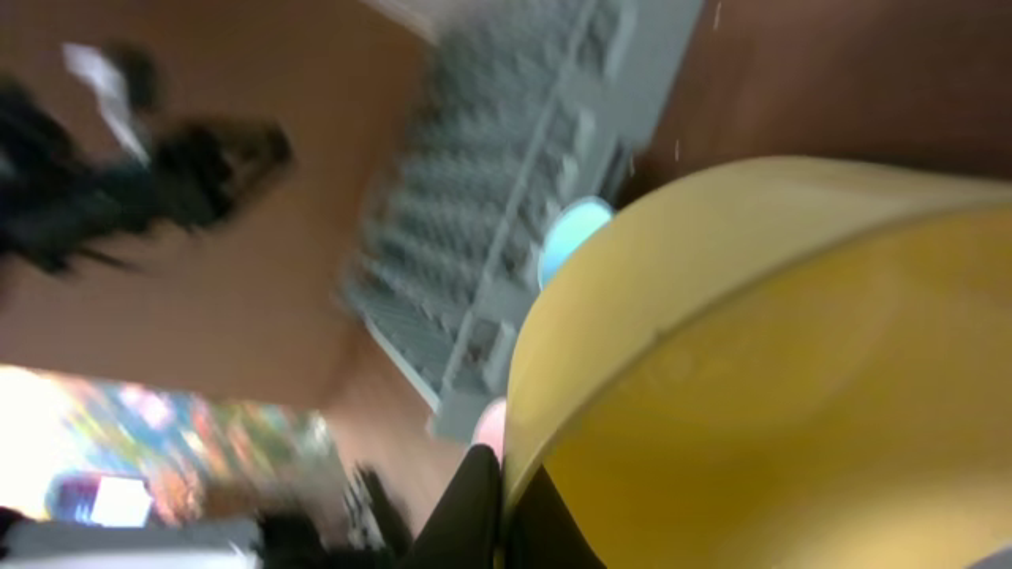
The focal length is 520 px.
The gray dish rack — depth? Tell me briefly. The depth of the gray dish rack is 56.4 centimeters.
